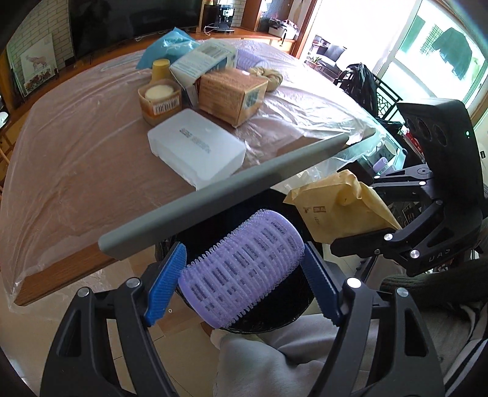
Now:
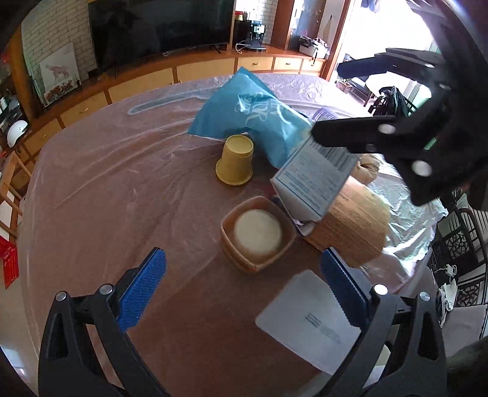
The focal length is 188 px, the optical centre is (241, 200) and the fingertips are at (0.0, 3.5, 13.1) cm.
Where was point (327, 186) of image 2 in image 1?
[203, 64]
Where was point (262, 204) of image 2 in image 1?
[166, 82]
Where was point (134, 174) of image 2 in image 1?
[99, 96]
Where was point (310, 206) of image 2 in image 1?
[189, 74]
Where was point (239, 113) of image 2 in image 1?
[163, 47]
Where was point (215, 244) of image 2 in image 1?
[140, 115]
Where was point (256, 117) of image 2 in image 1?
[172, 47]
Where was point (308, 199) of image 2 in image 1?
[188, 71]
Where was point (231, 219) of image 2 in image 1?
[145, 89]
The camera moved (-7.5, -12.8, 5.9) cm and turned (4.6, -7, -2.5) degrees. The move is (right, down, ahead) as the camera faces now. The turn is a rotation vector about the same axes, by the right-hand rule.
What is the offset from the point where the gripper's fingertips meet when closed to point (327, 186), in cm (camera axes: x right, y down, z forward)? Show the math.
Match in image 1: (203, 64)
Lens distortion: too large to triangulate
Estimated depth ≈ 12.2 cm
Right of the camera ≈ 6.1 cm
Down from the camera ≈ -1.0 cm
From the fingertips = (right, down, depth) - fingertips = (6.1, -1.0, 12.2) - (0.0, 3.5, 13.1) = (6.1, -4.5, -0.9) cm
Would closing now pinch that exact spot? no
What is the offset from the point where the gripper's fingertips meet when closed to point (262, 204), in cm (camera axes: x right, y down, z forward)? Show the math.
Match in image 1: (166, 82)
Lens distortion: too large to triangulate
Estimated depth ≈ 13.5 cm
Right of the camera = (x - centre x) × depth / focal length = (262 - 241) × 13.5 / 188 = 1.5 cm
Down from the camera = (y - centre y) × depth / focal length = (204 - 200) × 13.5 / 188 = 0.3 cm
From the fingertips = (right, down, depth) - fingertips = (1.5, 0.3, 13.5) - (0.0, 3.5, 13.1) = (1.5, -3.2, 0.4) cm
Would closing now pinch that exact spot? no
